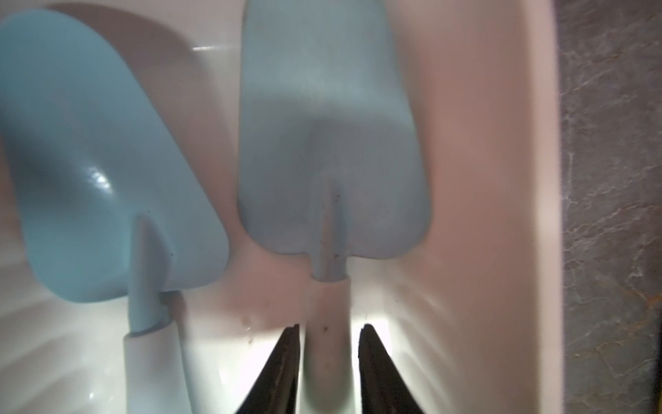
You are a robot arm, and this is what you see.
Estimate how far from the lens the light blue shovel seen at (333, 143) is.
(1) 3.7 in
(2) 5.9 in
1
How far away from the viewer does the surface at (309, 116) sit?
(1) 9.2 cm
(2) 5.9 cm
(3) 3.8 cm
1
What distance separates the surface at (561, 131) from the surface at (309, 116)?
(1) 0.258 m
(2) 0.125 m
2
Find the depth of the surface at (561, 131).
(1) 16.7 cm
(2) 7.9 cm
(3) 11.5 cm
3
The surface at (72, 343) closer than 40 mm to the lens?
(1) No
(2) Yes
1
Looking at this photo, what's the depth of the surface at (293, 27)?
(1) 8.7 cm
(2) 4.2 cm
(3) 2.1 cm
1
